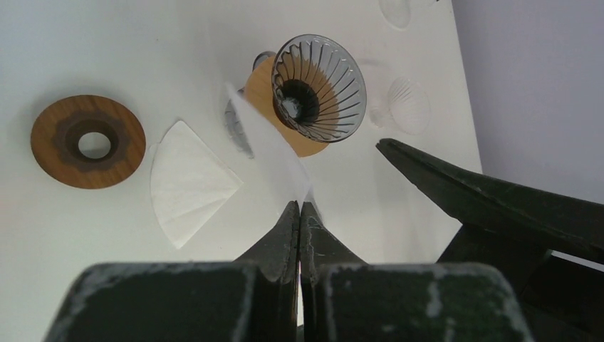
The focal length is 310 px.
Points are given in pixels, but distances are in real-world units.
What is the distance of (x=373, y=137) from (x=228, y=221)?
0.297m

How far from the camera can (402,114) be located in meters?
0.589

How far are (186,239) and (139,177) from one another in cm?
9.2

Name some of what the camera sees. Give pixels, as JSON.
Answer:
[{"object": "coffee filter", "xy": [267, 146]}]

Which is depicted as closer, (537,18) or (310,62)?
(310,62)

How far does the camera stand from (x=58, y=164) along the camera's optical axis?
30.1 centimetres

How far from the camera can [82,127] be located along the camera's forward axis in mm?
324

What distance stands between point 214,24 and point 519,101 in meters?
0.650

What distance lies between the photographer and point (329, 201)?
0.487 m

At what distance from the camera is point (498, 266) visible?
0.498ft

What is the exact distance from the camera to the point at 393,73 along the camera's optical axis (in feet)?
1.950

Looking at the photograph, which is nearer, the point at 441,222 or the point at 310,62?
the point at 310,62

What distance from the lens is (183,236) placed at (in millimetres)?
375

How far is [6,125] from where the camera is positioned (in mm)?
305

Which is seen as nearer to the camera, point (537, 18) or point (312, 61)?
point (312, 61)

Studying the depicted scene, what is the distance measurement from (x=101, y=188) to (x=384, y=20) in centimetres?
56.1

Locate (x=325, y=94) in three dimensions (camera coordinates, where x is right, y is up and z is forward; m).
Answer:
(0.026, 0.090, 0.354)

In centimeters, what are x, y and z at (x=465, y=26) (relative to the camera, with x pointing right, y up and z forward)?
(40.0, 36.0, 74.8)
